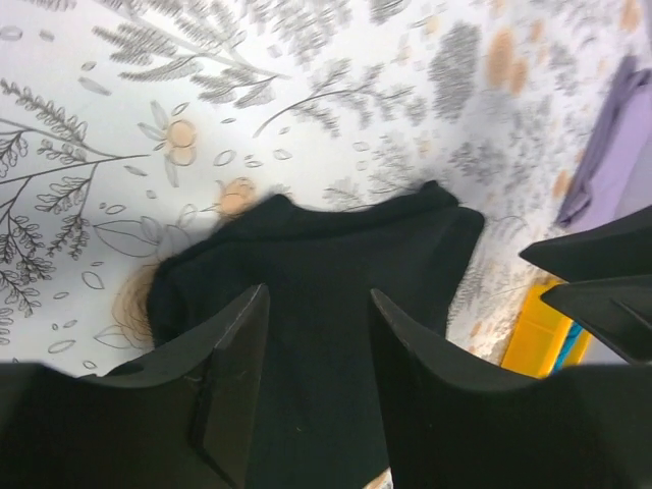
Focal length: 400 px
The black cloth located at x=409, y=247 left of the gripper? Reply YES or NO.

NO

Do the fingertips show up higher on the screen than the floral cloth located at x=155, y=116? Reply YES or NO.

NO

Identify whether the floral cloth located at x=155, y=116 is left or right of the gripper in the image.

left

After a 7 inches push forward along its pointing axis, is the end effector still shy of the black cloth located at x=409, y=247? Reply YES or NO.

NO

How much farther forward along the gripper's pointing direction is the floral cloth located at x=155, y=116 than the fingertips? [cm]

4.8 centimetres

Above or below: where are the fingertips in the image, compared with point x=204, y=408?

above

